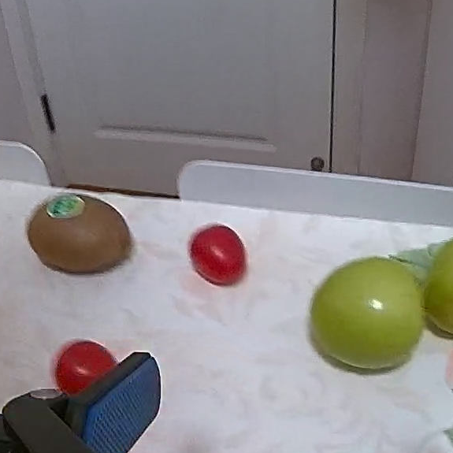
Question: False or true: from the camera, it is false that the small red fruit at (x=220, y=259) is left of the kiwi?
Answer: true

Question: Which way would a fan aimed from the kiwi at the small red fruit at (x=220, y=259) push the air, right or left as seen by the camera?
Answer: right

